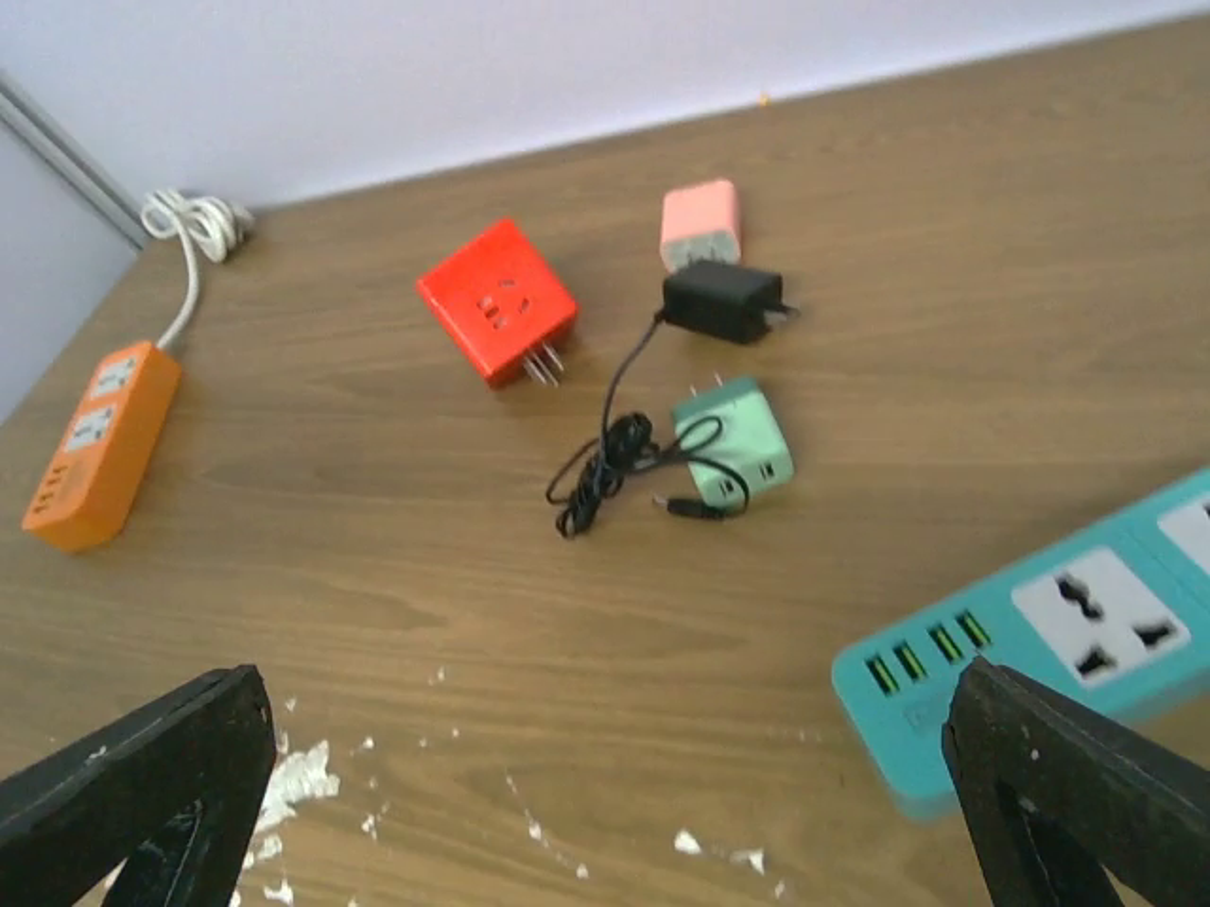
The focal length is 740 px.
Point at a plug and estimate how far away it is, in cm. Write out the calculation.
Location: (494, 293)
Endpoints: (461, 249), (559, 382)
Span in the image = √((559 − 461)² + (382 − 249)²) = 165 px
Physical span ≈ 8.8 cm
Depth = focal length × physical span ÷ span in the image = 740 × 8.8 ÷ 165 = 39.5 cm
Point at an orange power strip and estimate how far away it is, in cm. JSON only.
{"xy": [82, 501], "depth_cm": 45.0}
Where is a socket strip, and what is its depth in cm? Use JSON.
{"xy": [1103, 615], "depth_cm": 21.6}
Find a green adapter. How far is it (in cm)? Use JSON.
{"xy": [749, 444], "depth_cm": 30.3}
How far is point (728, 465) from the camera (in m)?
0.30
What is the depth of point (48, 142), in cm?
68.9
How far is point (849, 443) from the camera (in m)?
0.32
